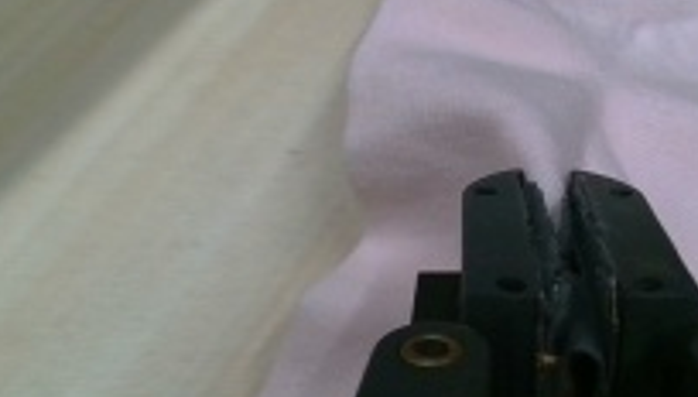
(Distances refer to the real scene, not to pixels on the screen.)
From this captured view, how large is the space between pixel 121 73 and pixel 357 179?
59 millimetres

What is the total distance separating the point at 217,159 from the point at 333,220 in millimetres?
26

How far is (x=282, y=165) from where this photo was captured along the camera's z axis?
5.92 inches

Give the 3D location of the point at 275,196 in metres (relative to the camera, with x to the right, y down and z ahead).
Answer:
(-0.013, 0.000, 0.148)

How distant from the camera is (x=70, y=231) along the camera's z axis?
14.8 cm

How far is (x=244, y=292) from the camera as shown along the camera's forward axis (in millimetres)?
140

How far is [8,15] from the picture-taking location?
0.17m

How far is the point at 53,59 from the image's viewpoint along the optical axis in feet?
0.54

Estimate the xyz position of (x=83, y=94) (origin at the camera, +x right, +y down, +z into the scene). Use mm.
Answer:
(-52, -21, 160)

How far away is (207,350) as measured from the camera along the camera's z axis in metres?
0.14

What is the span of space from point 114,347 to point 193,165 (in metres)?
0.04

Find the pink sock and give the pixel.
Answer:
[579,80]

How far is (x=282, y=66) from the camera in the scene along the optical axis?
0.526 feet

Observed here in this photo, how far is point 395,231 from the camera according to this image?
13.1 cm
